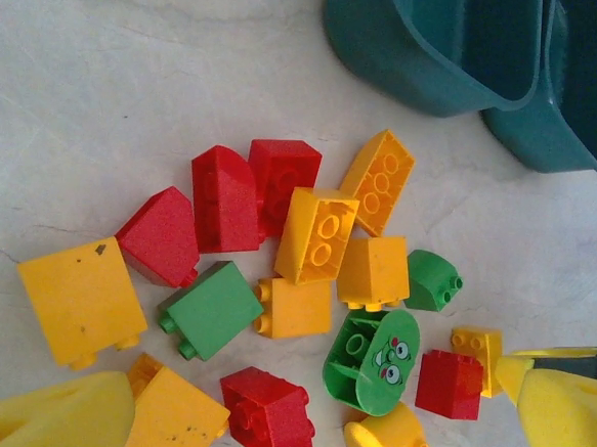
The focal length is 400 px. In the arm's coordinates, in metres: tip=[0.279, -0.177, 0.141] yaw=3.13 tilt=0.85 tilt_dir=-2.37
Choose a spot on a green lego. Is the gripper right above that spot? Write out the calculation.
Green lego: pixel (210, 311)
Where the gripper would land: (159, 338)
Error right in the picture ≈ 0.018 m
Error up in the picture ≈ 0.012 m
Picture right, in the arm's axes = (cos(yaw), sin(yaw)) = (cos(3.13), sin(3.13)) = (-1.000, 0.012)
Picture up, in the arm's axes = (-sin(yaw), cos(yaw)) = (-0.012, -1.000)
Move = error right × picture right + error up × picture up = 0.018 × (-1.000, 0.012) + 0.012 × (-0.012, -1.000) = (-0.018, -0.012) m
Target = tip + move = (0.279, -0.177) + (-0.018, -0.012) = (0.261, -0.189) m
Distance to move = √((-0.018)² + (-0.012)²) = 0.022 m
Lined up (within 0.02 m)? 0.022 ≥ 0.02, so no
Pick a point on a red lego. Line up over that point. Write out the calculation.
Red lego: pixel (271, 426)
Where the gripper would land: (159, 338)
Error right in the picture ≈ 0.032 m
Error up in the picture ≈ -0.035 m
Picture right, in the arm's axes = (cos(yaw), sin(yaw)) = (cos(3.13), sin(3.13)) = (-1.000, 0.012)
Picture up, in the arm's axes = (-sin(yaw), cos(yaw)) = (-0.012, -1.000)
Move = error right × picture right + error up × picture up = 0.032 × (-1.000, 0.012) + (-0.035) × (-0.012, -1.000) = (-0.032, 0.035) m
Target = tip + move = (0.279, -0.177) + (-0.032, 0.035) = (0.247, -0.142) m
Distance to move = √((-0.032)² + 0.035²) = 0.047 m
Already lined up (within 0.02 m)? 0.047 ≥ 0.02, so no
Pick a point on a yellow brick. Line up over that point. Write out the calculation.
Yellow brick: pixel (80, 291)
Where the gripper would land: (159, 338)
Error right in the picture ≈ -0.038 m
Error up in the picture ≈ 0.024 m
Picture right, in the arm's axes = (cos(yaw), sin(yaw)) = (cos(3.13), sin(3.13)) = (-1.000, 0.012)
Picture up, in the arm's axes = (-sin(yaw), cos(yaw)) = (-0.012, -1.000)
Move = error right × picture right + error up × picture up = -0.038 × (-1.000, 0.012) + 0.024 × (-0.012, -1.000) = (0.038, -0.024) m
Target = tip + move = (0.279, -0.177) + (0.038, -0.024) = (0.317, -0.201) m
Distance to move = √(0.038² + (-0.024)²) = 0.045 m
Already lined up (within 0.02 m)? 0.045 ≥ 0.02, so no
